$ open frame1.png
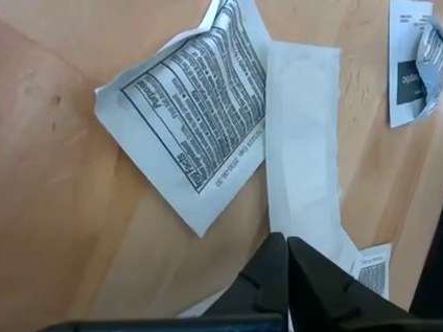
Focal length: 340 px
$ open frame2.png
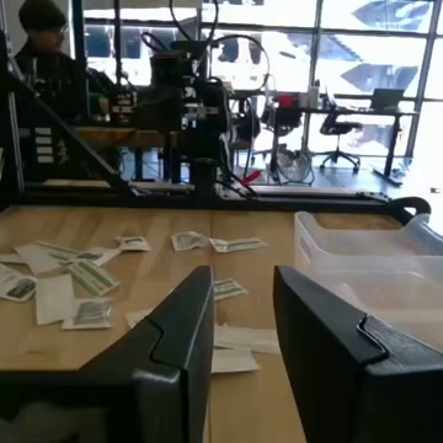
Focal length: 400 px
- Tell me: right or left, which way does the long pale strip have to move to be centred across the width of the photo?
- Right
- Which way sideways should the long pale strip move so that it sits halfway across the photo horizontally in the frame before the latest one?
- Left
